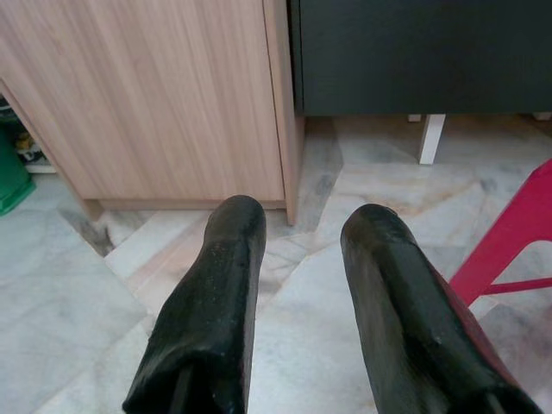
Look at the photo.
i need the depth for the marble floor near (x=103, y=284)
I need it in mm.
approx. 816 millimetres
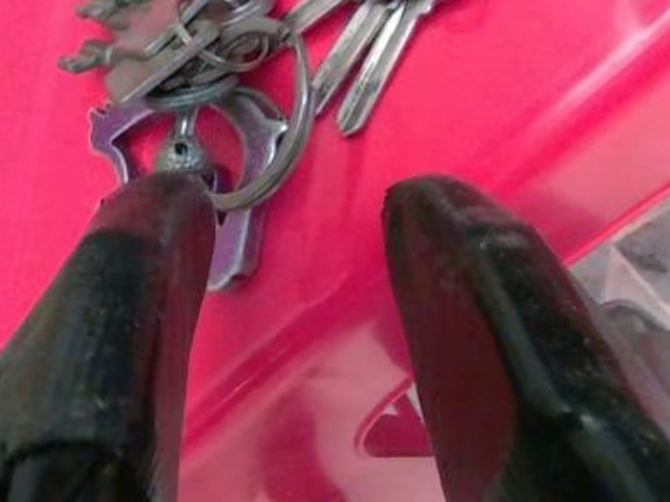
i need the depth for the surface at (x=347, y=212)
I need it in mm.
approx. 128 millimetres
